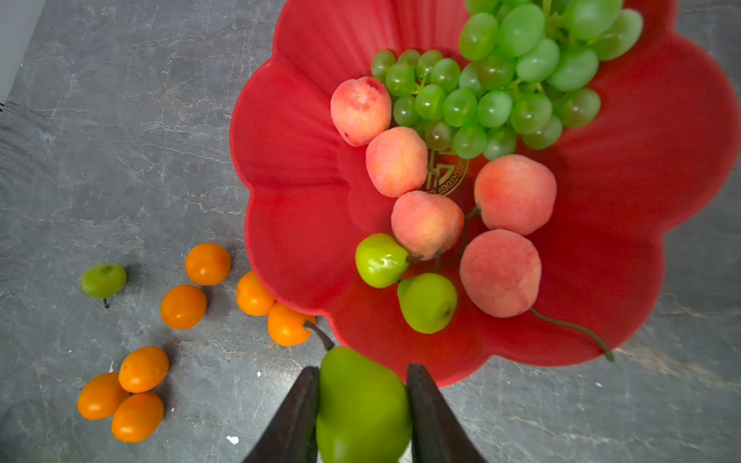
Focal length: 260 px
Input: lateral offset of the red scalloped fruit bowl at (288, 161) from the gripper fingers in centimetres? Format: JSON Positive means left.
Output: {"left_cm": 5.5}
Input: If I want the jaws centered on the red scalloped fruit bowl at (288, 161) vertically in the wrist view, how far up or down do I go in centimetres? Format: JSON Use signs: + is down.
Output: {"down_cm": -4.6}
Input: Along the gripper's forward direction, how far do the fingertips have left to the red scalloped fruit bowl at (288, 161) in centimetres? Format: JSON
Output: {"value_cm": 12.4}
